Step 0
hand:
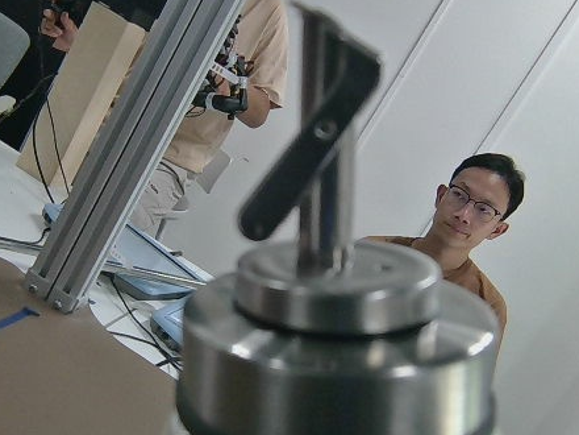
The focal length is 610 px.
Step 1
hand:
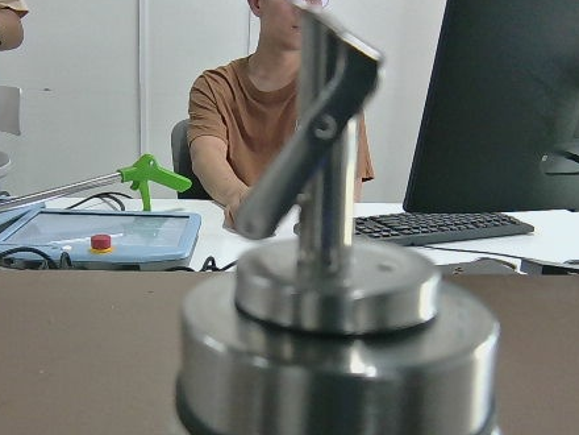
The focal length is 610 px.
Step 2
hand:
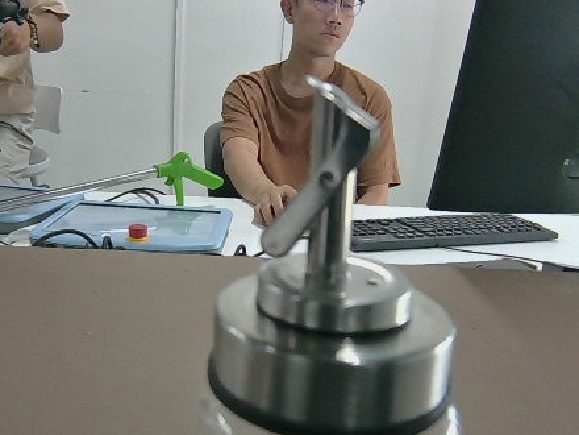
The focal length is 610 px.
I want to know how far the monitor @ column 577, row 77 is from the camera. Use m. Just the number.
0.77

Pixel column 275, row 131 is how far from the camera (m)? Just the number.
1.63

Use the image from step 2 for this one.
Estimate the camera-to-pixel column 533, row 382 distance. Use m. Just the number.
0.44

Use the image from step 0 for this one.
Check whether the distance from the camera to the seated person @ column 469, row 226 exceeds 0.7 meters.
Yep.

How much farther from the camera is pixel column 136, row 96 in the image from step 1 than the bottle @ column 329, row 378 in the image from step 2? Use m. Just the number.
2.29

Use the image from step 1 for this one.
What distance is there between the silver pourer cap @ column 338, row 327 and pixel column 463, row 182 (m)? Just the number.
0.58

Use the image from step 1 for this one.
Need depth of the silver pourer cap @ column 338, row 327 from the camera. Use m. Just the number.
0.21

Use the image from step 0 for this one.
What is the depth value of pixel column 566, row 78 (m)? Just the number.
2.38

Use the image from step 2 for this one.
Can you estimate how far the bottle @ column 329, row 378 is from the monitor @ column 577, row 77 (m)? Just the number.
0.77

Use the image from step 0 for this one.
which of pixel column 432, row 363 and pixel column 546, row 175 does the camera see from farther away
pixel column 546, row 175

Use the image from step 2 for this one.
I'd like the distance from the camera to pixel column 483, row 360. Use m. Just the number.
0.47

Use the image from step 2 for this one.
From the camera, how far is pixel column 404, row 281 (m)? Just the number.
0.12

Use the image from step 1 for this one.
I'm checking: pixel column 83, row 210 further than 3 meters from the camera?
Nope.

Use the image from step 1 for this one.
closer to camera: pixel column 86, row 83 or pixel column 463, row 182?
pixel column 463, row 182

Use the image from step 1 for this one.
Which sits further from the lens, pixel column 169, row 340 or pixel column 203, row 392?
pixel column 169, row 340

